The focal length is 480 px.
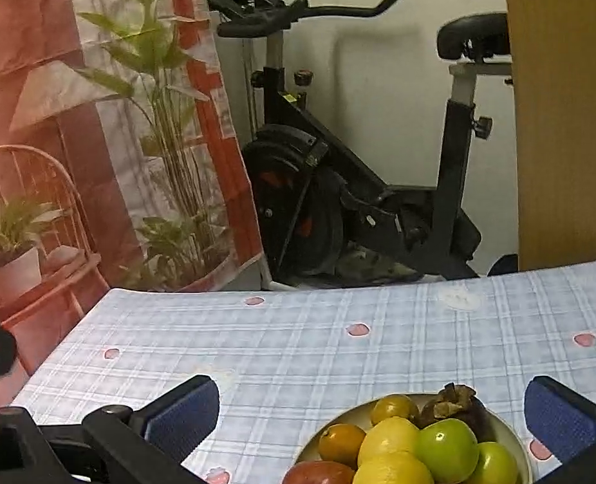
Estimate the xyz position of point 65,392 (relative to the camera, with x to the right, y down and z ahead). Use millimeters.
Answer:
(-319, 195, 571)

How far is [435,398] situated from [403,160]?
1.21m

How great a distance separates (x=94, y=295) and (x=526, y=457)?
105.2cm

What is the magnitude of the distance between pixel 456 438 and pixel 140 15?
115.9 centimetres

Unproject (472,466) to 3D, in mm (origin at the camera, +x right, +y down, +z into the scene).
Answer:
(118, 158, 293)

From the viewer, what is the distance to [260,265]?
4.956 ft

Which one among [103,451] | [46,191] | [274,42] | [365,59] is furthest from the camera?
[365,59]

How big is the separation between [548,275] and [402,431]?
0.36 metres

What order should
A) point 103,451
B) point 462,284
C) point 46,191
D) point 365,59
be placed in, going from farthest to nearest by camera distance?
point 365,59, point 46,191, point 462,284, point 103,451

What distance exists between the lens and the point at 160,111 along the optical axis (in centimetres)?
116.9

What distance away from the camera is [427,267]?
1248 millimetres

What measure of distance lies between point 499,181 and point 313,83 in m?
0.71

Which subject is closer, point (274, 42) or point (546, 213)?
point (546, 213)

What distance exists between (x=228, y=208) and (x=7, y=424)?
1301 millimetres

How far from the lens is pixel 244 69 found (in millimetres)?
1629

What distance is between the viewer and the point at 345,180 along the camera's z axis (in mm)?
1305

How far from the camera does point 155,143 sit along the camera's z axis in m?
1.18

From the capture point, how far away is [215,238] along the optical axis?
1354 mm

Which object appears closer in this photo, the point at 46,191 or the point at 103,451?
the point at 103,451

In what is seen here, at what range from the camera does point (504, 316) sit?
20.49 inches

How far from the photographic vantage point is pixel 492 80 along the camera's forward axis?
116.4 centimetres

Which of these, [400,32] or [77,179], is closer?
[77,179]

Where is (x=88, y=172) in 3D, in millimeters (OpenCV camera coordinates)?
(-501, -165, 1061)
